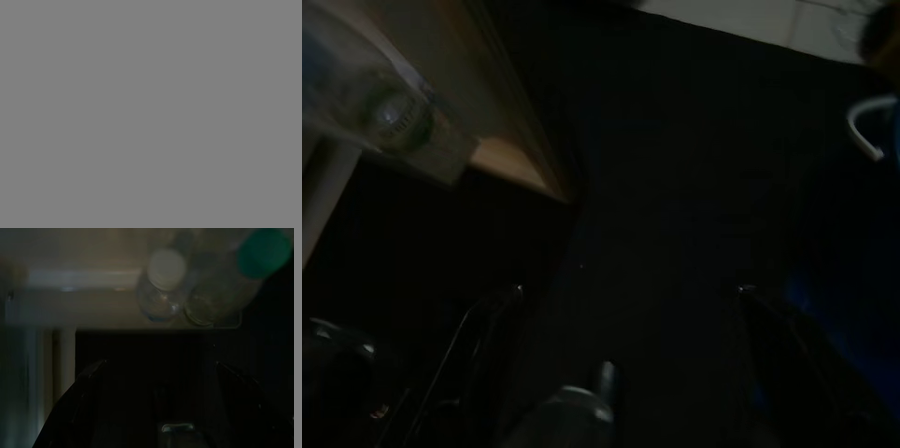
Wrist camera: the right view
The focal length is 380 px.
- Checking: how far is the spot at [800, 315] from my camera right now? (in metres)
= 0.087
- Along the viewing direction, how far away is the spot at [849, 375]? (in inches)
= 2.8
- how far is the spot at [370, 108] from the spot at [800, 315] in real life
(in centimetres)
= 22.3
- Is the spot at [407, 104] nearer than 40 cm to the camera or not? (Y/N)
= Y.
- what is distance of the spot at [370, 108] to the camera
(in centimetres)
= 20.4
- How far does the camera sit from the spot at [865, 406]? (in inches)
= 2.6
